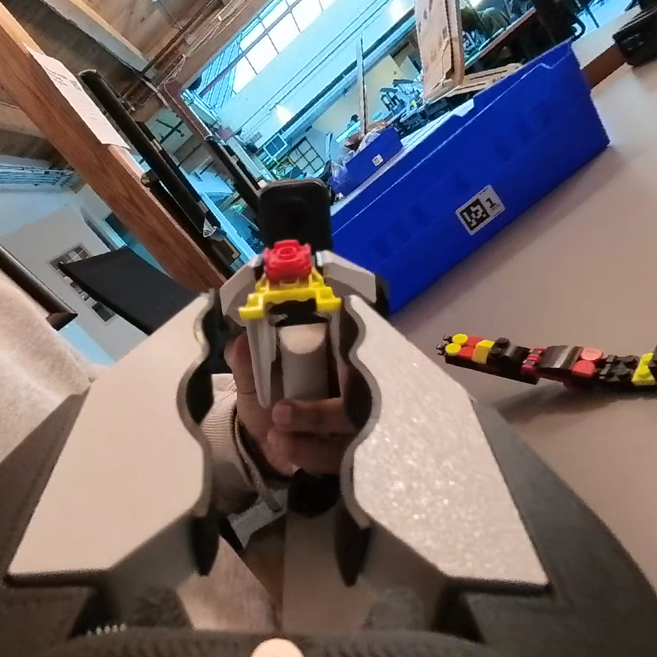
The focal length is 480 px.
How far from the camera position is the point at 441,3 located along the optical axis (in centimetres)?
115.5

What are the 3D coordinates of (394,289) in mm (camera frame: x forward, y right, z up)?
(491, 62, 38)

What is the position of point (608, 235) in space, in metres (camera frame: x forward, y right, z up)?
(0.344, 0.183, 0.061)

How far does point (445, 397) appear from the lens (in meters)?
0.096

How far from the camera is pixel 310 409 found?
0.256m

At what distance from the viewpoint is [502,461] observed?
0.082 metres

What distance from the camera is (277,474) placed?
12.85 inches

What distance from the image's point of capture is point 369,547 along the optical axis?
0.232ft

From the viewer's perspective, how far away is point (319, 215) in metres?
0.310

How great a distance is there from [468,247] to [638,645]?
459 millimetres

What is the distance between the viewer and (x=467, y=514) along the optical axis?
7.2 cm

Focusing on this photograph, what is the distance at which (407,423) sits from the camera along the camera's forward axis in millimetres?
89

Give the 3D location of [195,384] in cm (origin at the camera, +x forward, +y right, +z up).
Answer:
(9.7, -2.8, -1.2)
